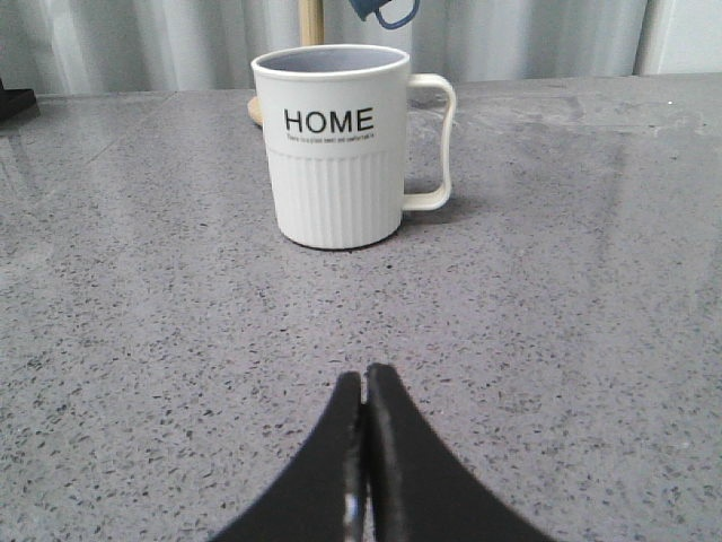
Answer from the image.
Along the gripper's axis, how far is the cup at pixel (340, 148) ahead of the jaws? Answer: 17.9 centimetres
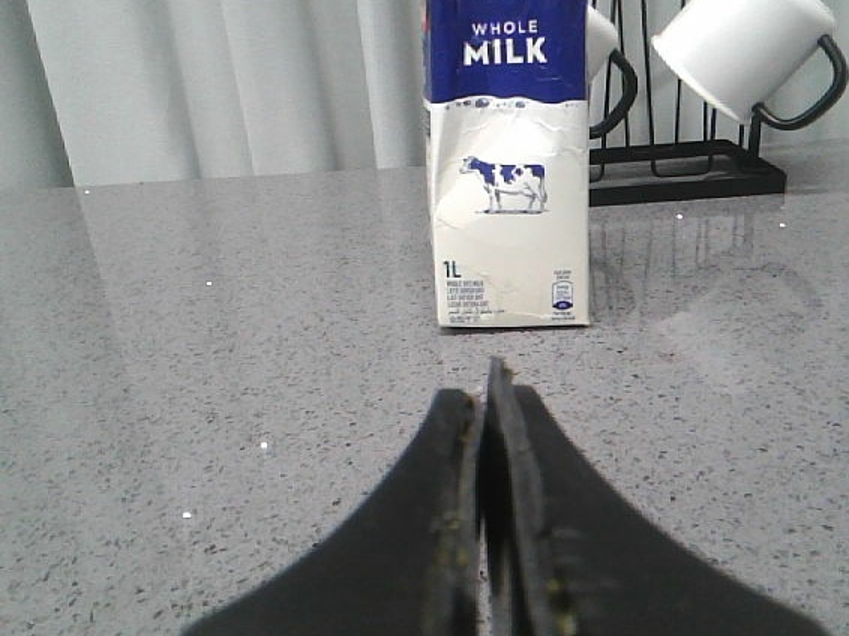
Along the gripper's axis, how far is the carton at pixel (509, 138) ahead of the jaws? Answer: 23.0 centimetres
